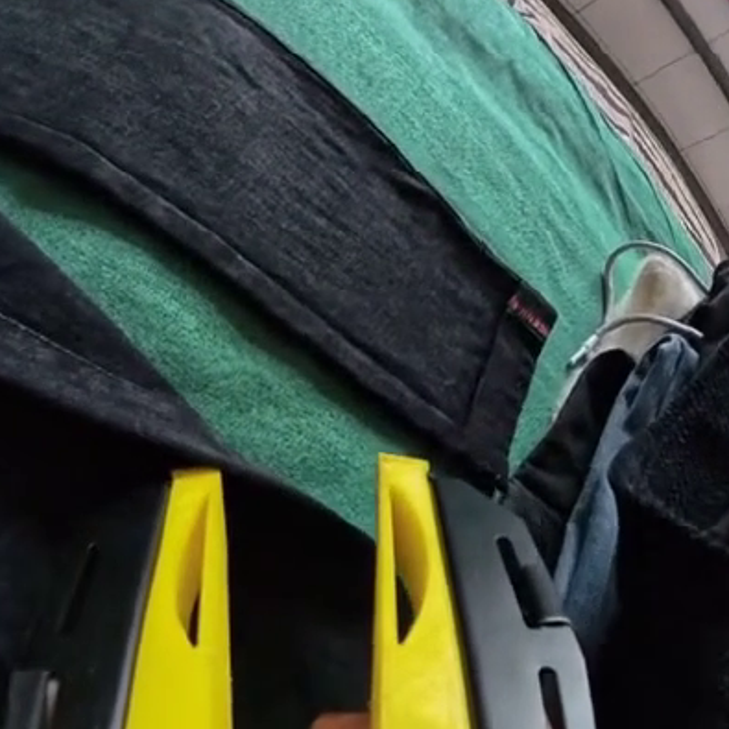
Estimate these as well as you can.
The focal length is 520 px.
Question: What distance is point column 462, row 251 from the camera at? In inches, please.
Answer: 16.6

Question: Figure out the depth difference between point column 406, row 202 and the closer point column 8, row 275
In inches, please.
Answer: 7.7

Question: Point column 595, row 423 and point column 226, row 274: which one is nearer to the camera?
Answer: point column 226, row 274

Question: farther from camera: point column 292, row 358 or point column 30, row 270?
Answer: point column 292, row 358

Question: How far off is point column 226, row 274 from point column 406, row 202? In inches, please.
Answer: 6.8

